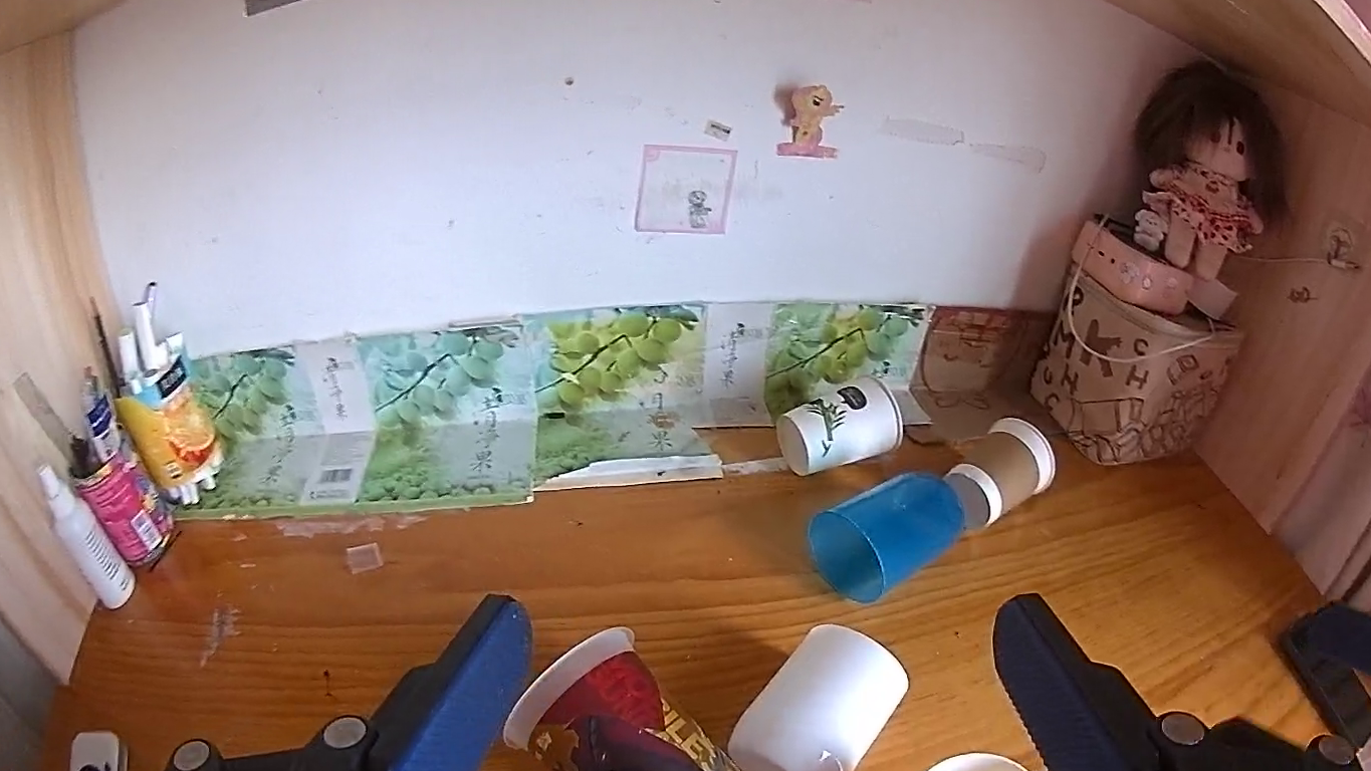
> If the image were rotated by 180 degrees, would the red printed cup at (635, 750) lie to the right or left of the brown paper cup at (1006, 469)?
right
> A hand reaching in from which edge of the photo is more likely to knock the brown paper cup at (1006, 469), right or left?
right
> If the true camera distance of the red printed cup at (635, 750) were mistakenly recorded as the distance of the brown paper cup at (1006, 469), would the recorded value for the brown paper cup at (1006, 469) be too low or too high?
too low
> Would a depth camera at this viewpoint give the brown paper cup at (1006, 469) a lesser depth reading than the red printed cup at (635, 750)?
no
